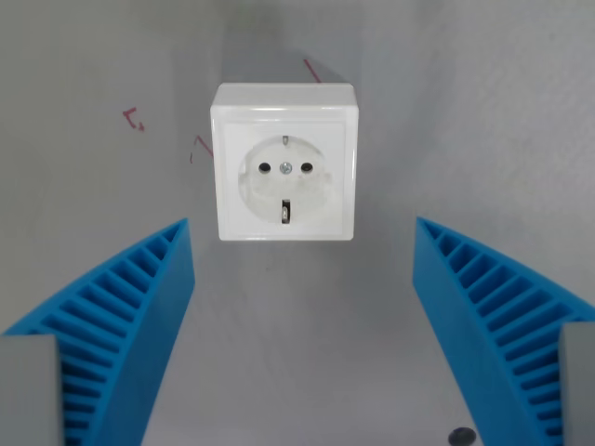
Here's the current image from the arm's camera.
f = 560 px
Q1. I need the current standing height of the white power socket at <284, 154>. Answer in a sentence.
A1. In this pose, the height of the white power socket at <284, 154> is 2 inches.

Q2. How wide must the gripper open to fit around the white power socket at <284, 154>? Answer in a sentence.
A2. To fit around the white power socket at <284, 154>, the fingers should spread 2 inches.

